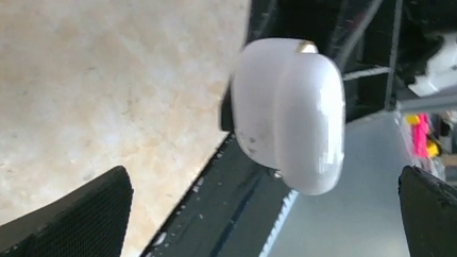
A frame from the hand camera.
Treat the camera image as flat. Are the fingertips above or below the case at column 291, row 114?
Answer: below
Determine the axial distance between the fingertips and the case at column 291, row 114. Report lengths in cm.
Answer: 1.9 cm
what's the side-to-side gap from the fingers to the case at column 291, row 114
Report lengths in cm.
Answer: right by 0.9 cm
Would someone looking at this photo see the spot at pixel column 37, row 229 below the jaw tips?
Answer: yes
